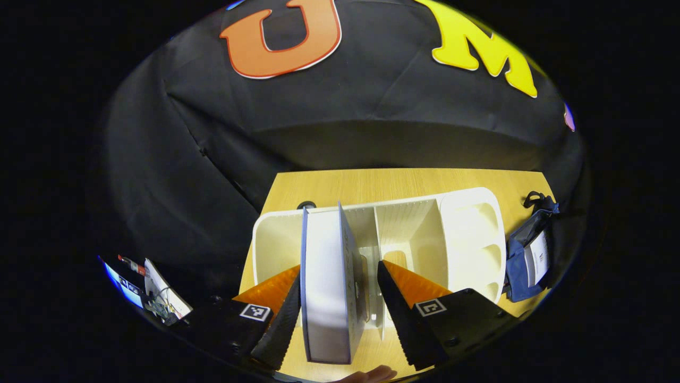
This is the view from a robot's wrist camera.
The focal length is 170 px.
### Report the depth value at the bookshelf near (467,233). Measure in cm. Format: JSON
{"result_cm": 17.0}

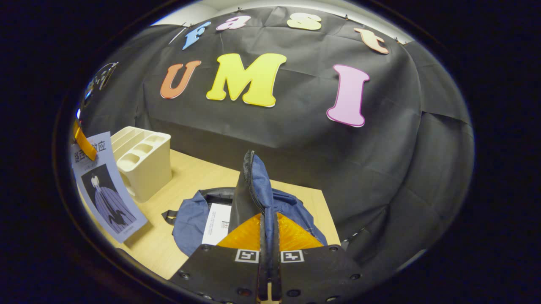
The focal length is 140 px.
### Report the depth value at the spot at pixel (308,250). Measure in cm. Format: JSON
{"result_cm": 6.8}

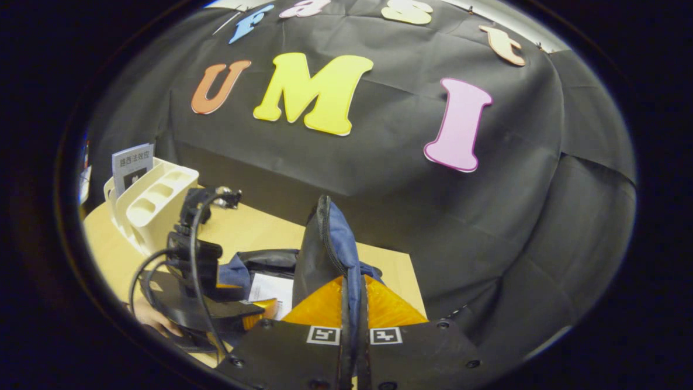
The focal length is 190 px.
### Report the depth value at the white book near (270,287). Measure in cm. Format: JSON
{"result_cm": 33.3}

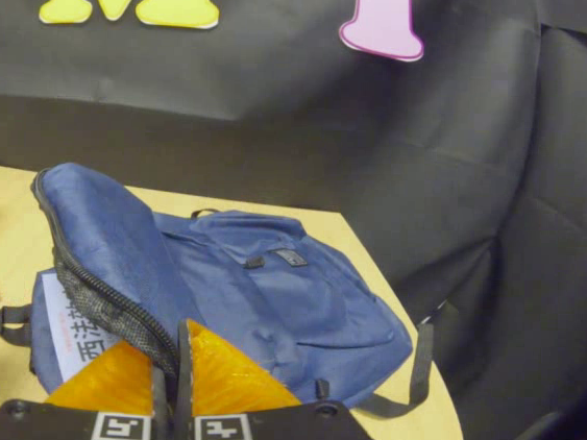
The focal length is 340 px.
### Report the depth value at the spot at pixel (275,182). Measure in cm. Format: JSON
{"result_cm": 70.2}

